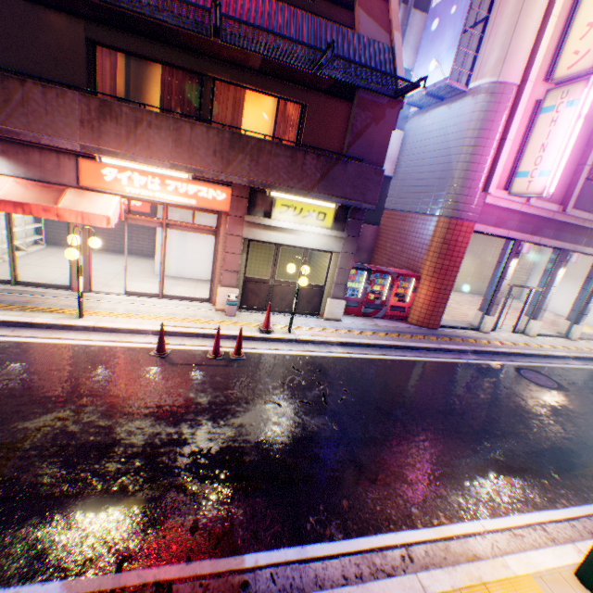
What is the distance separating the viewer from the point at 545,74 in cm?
1003

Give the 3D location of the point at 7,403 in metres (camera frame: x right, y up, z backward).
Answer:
(-4.99, -1.85, -5.13)

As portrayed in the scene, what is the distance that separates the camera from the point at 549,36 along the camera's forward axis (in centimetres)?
970

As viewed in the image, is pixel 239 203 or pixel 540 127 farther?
pixel 540 127

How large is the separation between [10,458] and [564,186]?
17874 millimetres

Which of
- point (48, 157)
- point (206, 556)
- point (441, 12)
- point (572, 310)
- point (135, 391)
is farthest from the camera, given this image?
point (572, 310)

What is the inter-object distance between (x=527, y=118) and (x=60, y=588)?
626 inches

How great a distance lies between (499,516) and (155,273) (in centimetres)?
1314

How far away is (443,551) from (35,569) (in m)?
4.93

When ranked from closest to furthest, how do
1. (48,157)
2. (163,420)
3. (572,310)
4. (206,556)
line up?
(206,556)
(163,420)
(48,157)
(572,310)

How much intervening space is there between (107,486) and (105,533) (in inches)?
25.5

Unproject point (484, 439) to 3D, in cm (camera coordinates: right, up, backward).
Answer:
(418, -319, -660)

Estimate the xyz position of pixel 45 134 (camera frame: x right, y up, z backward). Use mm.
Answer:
(-5795, 3738, -6855)

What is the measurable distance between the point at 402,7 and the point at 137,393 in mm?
17727

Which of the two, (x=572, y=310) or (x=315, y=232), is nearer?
(x=315, y=232)

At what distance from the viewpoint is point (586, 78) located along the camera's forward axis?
879 cm

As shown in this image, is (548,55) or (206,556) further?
(548,55)

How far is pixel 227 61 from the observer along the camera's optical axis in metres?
8.20

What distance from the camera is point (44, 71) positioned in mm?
7469

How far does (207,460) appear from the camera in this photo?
4.78 metres

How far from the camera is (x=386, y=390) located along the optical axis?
25.5 ft

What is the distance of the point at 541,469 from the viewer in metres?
6.04

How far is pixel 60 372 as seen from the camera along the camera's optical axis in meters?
6.13
